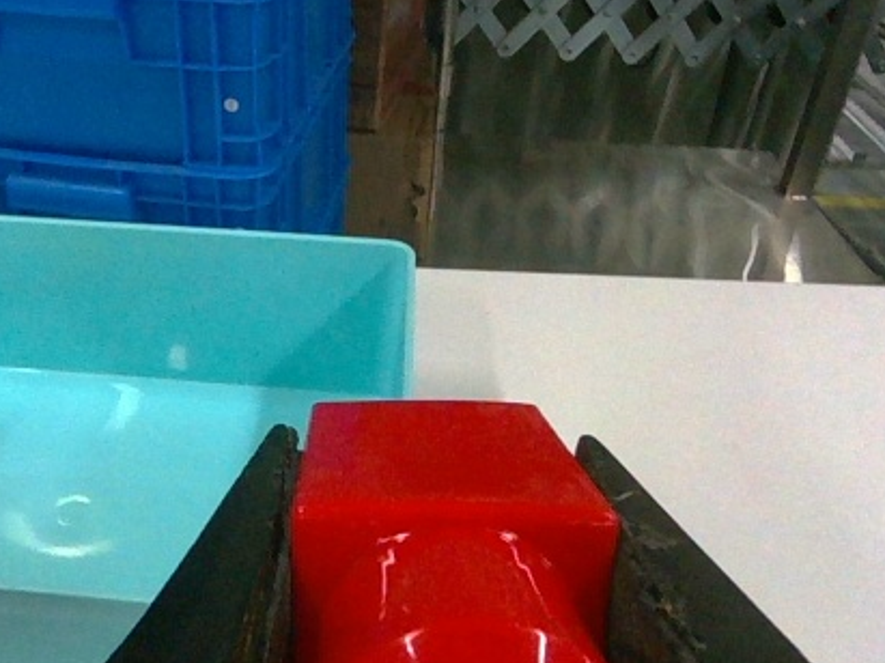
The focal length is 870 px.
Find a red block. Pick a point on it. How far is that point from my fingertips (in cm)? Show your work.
Where the fingertips would meet: pixel (423, 472), depth ~ 10.1 cm
Red block: pixel (455, 545), depth ~ 7.9 cm
Forward = object depth - fingertip depth = 7.9 - 10.1 = -2.2 cm
Right of the fingertips ~ 0.1 cm
Down from the fingertips ~ 0.2 cm
Straight-line distance = sqrt(forward**2 + right**2 + down**2) = sqrt((-2.2)**2 + 0.1**2 + 0.2**2) = 2.2 cm
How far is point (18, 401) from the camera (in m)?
0.488
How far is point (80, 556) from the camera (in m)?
0.397
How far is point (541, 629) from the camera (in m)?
0.069
